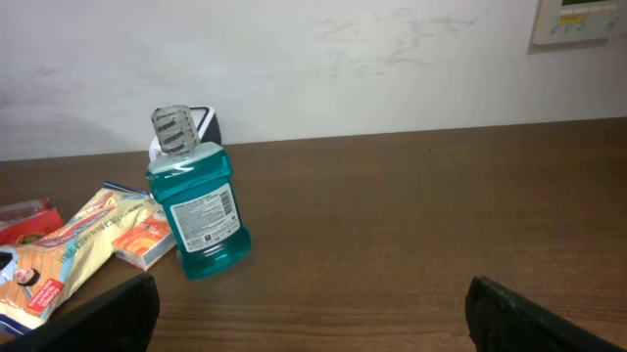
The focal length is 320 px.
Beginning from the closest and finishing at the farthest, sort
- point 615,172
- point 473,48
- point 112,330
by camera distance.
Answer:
point 112,330, point 615,172, point 473,48

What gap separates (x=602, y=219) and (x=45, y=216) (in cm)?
66.9

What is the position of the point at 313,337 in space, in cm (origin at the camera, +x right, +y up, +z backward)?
(0.2, -13.6, -26.3)

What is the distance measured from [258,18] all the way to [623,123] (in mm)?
663

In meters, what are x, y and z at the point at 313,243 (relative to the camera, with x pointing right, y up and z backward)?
(0.004, -0.079, -0.365)

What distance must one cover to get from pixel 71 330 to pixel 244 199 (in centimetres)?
40.3

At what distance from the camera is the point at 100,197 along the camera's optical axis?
45.3cm

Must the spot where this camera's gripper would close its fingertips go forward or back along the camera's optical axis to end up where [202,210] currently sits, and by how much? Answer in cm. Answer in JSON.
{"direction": "forward", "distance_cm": 20.3}

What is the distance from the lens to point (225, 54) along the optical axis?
563 mm

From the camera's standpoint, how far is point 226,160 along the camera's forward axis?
0.985 feet

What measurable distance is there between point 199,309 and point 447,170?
1.246ft

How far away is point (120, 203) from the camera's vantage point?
40.7 cm

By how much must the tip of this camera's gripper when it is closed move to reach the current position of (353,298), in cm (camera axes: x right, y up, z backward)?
(3.9, -8.0, -19.9)

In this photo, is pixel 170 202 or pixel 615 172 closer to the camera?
pixel 170 202

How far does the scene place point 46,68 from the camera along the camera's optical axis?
0.594 metres

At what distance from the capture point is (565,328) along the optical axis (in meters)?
0.063

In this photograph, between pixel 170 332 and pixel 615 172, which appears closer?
pixel 170 332

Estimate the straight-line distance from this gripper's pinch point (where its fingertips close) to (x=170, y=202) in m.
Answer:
0.226

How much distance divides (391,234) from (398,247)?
0.076 ft

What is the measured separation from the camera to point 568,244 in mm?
323

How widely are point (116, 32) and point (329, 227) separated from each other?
51.1 cm

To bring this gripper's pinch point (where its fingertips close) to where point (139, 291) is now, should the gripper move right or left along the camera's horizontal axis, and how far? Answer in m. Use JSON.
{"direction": "left", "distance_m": 0.046}

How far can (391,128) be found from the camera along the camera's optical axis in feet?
2.024

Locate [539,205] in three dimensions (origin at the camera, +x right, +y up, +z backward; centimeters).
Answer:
(27.8, -3.7, -38.2)

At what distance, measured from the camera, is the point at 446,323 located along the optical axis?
263 millimetres

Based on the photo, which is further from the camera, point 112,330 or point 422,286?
point 422,286

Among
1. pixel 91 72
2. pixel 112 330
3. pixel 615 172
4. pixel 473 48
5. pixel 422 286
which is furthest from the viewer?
pixel 91 72
